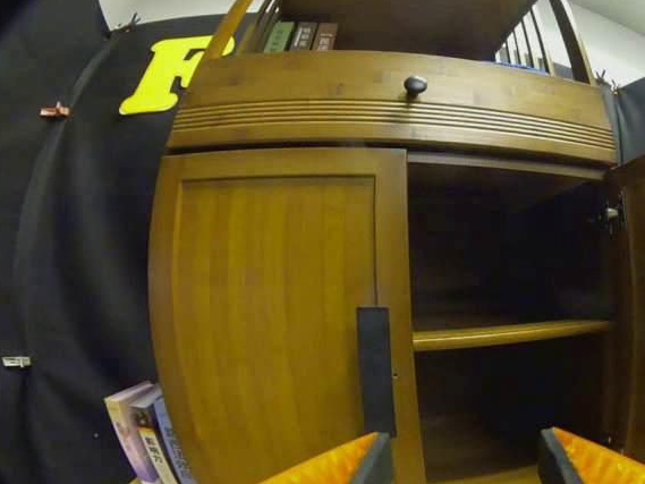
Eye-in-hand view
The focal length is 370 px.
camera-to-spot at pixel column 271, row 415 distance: 0.33m
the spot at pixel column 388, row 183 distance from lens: 0.36m
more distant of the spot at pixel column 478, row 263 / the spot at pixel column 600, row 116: the spot at pixel column 478, row 263
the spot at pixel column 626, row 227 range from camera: 0.31m
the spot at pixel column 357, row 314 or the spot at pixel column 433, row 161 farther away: the spot at pixel column 433, row 161
